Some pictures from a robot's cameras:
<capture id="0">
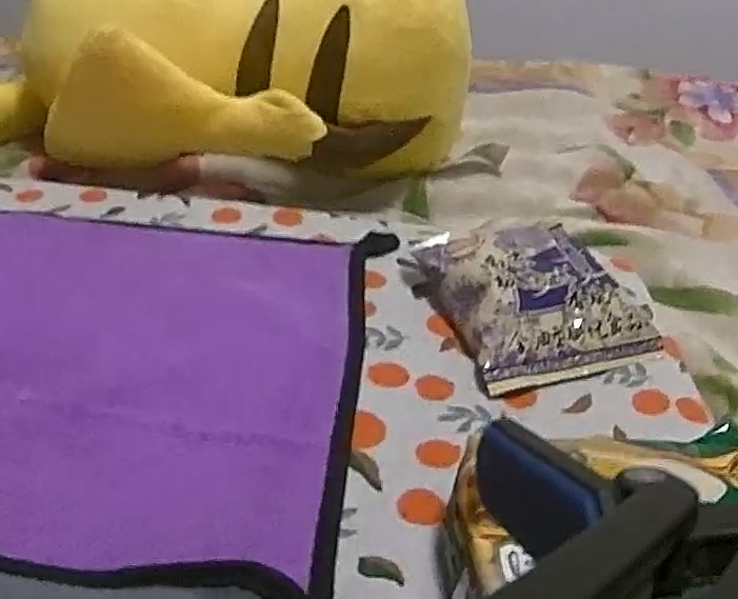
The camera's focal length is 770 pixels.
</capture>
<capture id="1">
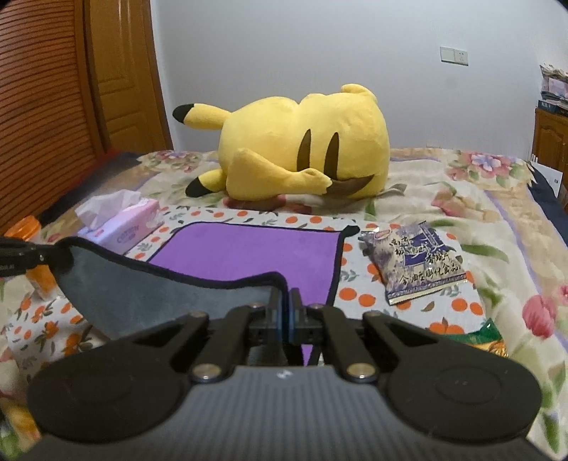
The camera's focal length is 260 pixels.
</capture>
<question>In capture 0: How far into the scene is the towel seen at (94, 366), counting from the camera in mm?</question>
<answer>362</answer>
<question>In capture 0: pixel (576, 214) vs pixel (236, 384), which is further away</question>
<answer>pixel (576, 214)</answer>
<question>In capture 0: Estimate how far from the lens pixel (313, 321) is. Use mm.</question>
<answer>419</answer>
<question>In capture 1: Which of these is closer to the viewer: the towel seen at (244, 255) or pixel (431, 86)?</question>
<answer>towel seen at (244, 255)</answer>
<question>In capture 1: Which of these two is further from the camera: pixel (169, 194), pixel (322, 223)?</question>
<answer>pixel (169, 194)</answer>
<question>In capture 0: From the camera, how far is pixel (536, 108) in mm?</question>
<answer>821</answer>
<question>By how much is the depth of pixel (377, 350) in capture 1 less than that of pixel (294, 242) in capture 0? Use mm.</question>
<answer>425</answer>
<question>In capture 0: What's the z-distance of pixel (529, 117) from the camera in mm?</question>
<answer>800</answer>
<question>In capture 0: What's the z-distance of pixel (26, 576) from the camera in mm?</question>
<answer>243</answer>
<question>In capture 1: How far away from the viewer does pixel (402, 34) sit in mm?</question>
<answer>1038</answer>
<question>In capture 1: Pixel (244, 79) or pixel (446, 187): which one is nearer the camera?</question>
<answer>pixel (446, 187)</answer>
